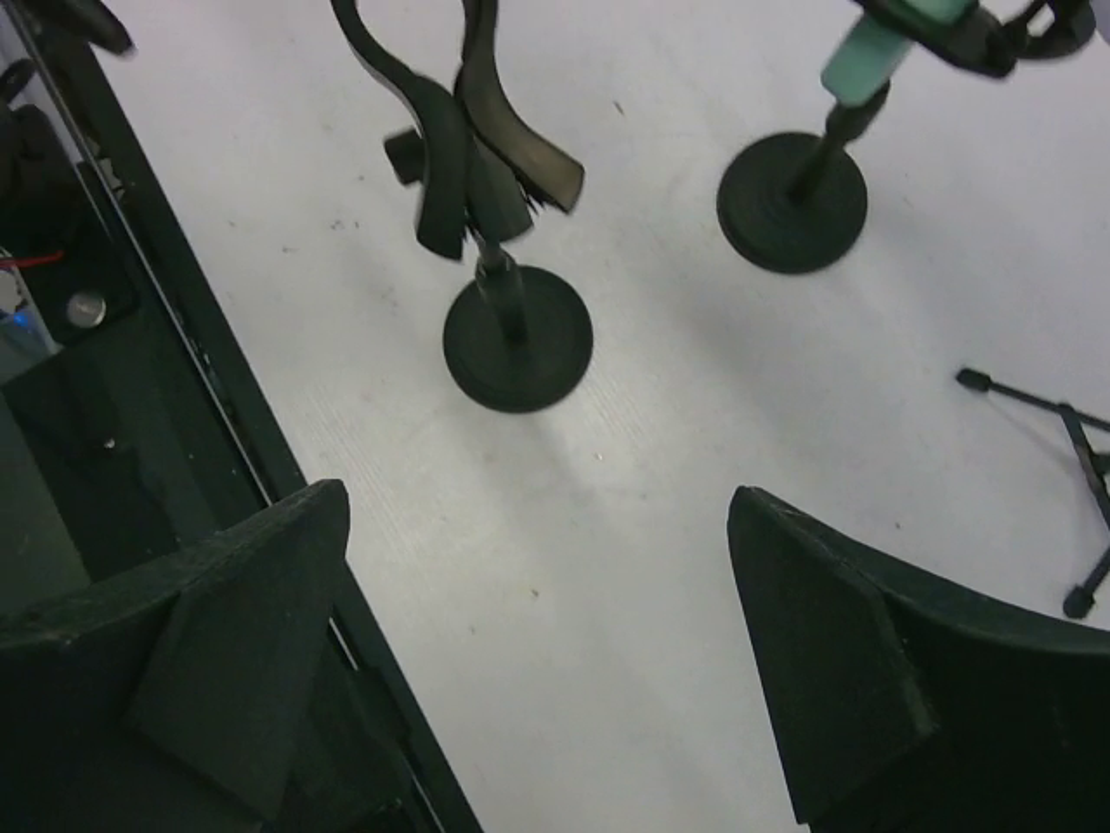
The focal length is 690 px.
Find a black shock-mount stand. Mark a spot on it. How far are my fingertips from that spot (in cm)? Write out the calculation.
Where the fingertips would meet: pixel (538, 500), depth ≈ 14.9 cm
Black shock-mount stand: pixel (517, 334), depth ≈ 48.2 cm
Forward = object depth - fingertip depth = 48.2 - 14.9 = 33.3 cm
Right of the fingertips ≈ -2.1 cm
Down from the fingertips ≈ -7.5 cm
Straight-line distance = sqrt(forward^2 + right^2 + down^2) = sqrt(33.3^2 + (-2.1)^2 + (-7.5)^2) = 34.2 cm
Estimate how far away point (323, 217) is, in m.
0.531
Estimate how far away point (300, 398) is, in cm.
50.9
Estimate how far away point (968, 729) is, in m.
0.065
